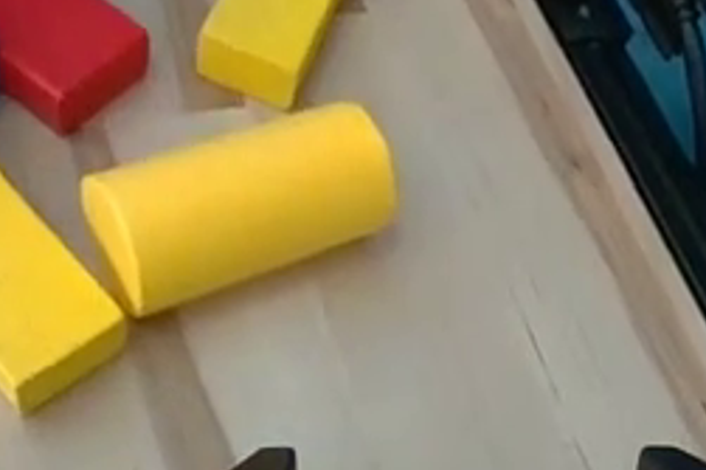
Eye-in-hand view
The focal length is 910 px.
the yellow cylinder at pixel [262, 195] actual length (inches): 2.5
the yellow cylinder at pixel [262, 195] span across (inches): 1.1
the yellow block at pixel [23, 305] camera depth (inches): 6.7
